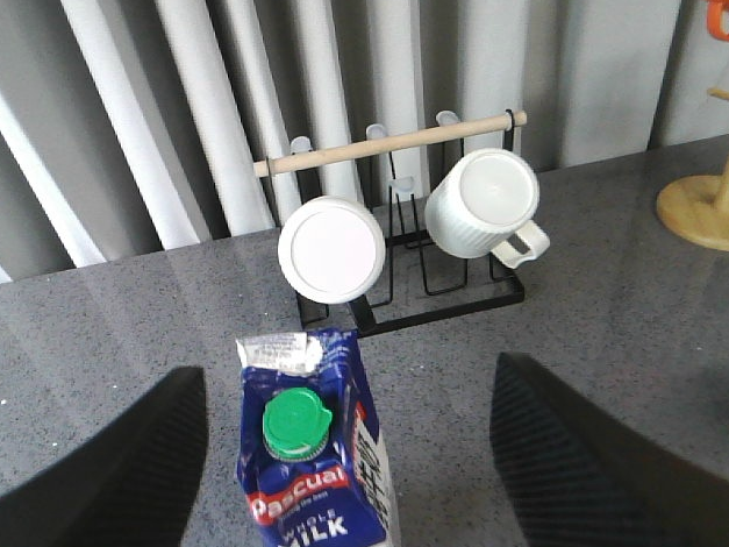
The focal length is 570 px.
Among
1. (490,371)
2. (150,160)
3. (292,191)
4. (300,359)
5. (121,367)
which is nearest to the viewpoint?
(300,359)

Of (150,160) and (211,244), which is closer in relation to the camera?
(150,160)

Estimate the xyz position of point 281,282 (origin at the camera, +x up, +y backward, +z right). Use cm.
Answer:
(-1.0, -64.2, -9.3)

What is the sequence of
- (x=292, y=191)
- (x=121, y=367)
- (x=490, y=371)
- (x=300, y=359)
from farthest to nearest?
(x=292, y=191), (x=121, y=367), (x=490, y=371), (x=300, y=359)

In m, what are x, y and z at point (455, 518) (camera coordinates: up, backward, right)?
(-0.180, -0.432, 0.067)

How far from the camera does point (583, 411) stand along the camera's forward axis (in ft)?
0.292

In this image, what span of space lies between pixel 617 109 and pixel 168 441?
0.748 m

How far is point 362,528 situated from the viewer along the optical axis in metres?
0.308

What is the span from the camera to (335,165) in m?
0.681

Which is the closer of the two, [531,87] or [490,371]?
[490,371]

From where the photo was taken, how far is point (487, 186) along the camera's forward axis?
0.476m

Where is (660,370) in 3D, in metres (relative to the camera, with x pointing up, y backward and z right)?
(-0.085, -0.508, 0.260)

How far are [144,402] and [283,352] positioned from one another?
8.27 inches

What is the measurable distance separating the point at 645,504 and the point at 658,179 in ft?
2.416

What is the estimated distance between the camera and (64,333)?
0.619 meters

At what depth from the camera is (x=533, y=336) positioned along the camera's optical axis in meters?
0.549

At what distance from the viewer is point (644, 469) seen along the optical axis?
0.075 metres

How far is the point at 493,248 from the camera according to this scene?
538mm

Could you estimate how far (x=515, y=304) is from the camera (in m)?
0.583

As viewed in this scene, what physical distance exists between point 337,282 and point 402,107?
0.891 ft

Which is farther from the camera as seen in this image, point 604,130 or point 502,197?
point 604,130

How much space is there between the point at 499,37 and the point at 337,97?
18.3cm

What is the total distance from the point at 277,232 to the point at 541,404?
0.638 metres
